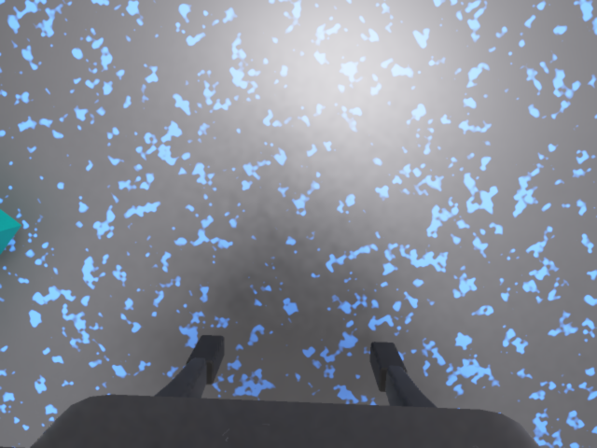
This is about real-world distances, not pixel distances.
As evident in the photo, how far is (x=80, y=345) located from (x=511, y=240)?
16.7 centimetres

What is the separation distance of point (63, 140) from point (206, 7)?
6.9 centimetres

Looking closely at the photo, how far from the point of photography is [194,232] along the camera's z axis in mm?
178

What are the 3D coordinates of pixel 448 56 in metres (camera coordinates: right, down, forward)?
(0.051, -0.058, 0.166)

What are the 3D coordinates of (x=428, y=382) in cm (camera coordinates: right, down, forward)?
(5.0, 6.1, 18.5)

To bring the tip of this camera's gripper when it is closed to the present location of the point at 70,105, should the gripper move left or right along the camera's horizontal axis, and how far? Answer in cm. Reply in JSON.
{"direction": "left", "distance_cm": 8.0}

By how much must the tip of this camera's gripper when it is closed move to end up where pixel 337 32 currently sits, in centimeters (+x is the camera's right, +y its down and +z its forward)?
(1.4, -10.8, 0.2)

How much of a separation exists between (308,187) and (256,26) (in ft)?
0.19

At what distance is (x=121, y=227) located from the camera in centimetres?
17.8

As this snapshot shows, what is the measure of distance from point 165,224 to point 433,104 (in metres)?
0.10

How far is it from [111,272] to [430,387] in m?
0.13

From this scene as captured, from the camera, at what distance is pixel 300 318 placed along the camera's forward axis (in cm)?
18.2

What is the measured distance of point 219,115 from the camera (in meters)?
0.17

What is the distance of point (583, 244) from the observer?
0.17 metres

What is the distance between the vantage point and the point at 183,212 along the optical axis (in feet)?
0.58

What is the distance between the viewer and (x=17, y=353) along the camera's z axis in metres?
0.19

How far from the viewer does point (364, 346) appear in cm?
18.3

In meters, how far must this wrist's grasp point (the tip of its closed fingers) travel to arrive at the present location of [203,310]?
0.04

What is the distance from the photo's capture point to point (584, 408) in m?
0.19

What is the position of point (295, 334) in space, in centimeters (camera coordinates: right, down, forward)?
(-0.1, 4.2, 18.3)

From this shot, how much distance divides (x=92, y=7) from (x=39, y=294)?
10.6 centimetres
